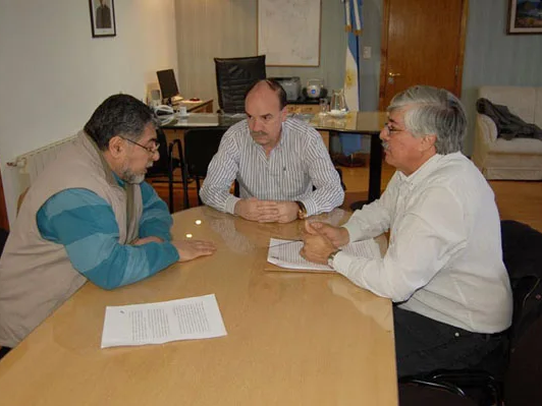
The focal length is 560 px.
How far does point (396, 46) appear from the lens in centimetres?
678

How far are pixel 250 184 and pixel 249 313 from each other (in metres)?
1.26

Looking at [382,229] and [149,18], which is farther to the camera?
[149,18]

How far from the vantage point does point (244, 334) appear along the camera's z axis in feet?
4.56

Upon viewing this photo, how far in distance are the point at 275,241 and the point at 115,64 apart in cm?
386

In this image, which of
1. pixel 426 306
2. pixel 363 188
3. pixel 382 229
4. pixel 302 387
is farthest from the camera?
pixel 363 188

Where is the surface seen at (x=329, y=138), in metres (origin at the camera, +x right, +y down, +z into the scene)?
(0.63, -0.70, 6.10)

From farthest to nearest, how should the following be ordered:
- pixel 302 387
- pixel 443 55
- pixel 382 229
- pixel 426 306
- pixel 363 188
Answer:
pixel 443 55, pixel 363 188, pixel 382 229, pixel 426 306, pixel 302 387

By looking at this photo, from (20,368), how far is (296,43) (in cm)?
618

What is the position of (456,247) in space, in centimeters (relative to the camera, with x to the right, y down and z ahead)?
(54, 13, 165)

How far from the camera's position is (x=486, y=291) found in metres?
1.73

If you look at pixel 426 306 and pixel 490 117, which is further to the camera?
pixel 490 117

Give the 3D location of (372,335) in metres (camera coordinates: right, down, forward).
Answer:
(0.25, 0.33, 1.40)

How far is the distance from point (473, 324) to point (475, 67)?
5686 mm

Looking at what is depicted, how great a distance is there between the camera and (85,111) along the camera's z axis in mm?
4744

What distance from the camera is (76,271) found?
1.70 meters

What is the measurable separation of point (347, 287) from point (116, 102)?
896 millimetres

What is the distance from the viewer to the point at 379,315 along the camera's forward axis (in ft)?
4.93

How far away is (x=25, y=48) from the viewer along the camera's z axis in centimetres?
384

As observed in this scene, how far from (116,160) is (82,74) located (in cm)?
322

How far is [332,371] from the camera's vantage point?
4.07 ft

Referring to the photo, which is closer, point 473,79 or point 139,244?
point 139,244

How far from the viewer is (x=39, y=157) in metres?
3.91
